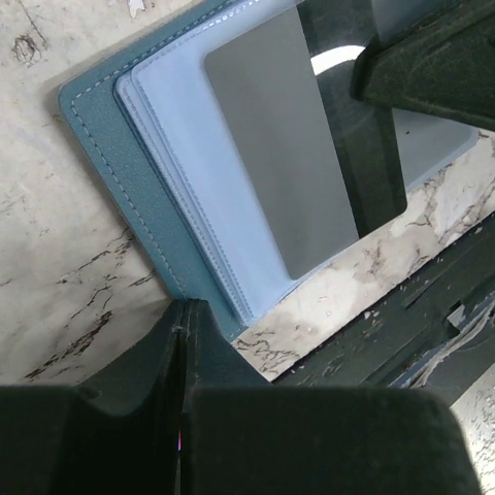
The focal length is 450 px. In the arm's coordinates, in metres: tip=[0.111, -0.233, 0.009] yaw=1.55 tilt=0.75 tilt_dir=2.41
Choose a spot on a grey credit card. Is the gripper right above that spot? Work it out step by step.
Grey credit card: at (260, 71)
Going straight down, the gripper lands at: (182, 305)
Offset right in the picture ≈ 0.020 m
Offset up in the picture ≈ 0.073 m
Picture right, in the arm's axes = (cos(yaw), sin(yaw)) = (cos(1.55), sin(1.55)) = (0.021, 1.000)
Picture up, in the arm's axes = (-sin(yaw), cos(yaw)) = (-1.000, 0.021)
Move = offset right * picture right + offset up * picture up = 0.020 * (0.021, 1.000) + 0.073 * (-1.000, 0.021) = (-0.073, 0.022) m
Target = tip + move = (0.111, -0.233) + (-0.073, 0.022) = (0.038, -0.211) m
Length of the move = sqrt((-0.073)^2 + 0.022^2) = 0.076 m
Lined up (within 0.02 m)? 0.076 >= 0.02, so no
